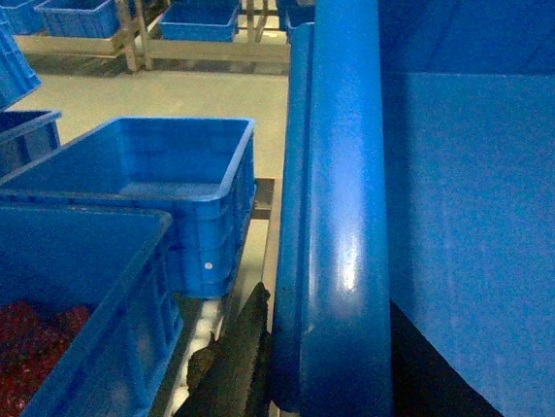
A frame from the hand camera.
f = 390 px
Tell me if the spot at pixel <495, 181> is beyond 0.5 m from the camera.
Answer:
No.
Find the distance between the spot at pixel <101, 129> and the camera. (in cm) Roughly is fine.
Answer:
82 cm.
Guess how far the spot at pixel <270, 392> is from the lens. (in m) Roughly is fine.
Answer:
0.09 m.
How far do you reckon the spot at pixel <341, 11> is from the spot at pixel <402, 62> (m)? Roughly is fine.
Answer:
0.21 m.
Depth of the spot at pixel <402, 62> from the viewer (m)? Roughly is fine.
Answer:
0.29 m.
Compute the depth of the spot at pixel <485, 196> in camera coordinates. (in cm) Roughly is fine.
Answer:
25 cm.
